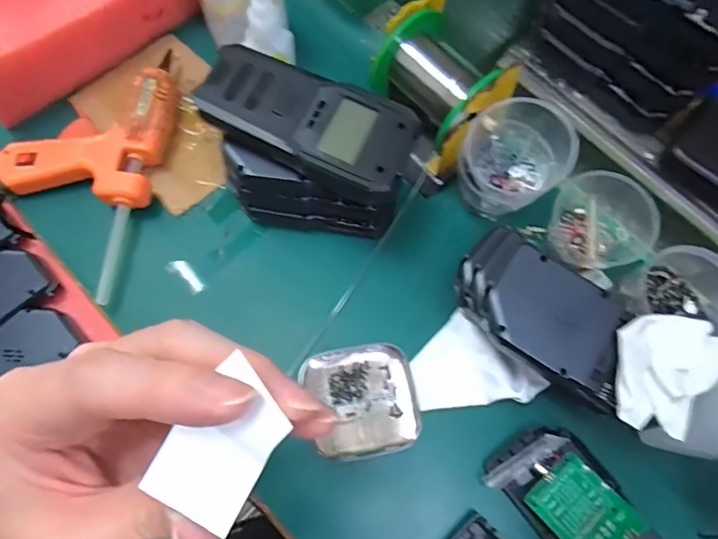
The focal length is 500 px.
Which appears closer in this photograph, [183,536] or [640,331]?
[183,536]

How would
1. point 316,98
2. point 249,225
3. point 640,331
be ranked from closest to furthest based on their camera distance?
point 640,331 < point 316,98 < point 249,225

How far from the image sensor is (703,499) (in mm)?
321

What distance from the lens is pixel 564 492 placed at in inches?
12.00

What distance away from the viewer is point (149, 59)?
0.396 meters

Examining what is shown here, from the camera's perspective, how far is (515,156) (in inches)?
14.21

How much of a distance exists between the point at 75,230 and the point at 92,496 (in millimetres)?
248

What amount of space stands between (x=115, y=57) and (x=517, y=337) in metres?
0.376

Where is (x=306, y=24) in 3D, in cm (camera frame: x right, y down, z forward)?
(-4.7, -21.8, 45.1)

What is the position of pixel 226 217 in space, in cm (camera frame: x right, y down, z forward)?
(-9.9, -3.9, 37.5)

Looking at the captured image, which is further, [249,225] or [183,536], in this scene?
[249,225]

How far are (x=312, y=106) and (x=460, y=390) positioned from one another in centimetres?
20.5

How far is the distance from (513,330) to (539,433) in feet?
0.301

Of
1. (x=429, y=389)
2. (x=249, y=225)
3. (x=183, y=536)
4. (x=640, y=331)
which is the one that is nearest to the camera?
(x=183, y=536)

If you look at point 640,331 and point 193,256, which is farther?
point 193,256

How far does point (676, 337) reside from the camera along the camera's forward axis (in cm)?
27.4

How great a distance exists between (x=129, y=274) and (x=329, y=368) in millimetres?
155

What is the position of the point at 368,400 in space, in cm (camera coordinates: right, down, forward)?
(0.6, 8.7, 33.5)

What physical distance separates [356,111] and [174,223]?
161mm

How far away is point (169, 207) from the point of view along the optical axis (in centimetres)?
37.1

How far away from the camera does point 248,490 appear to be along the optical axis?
142mm

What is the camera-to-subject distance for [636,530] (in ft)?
0.952

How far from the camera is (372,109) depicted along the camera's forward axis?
308mm
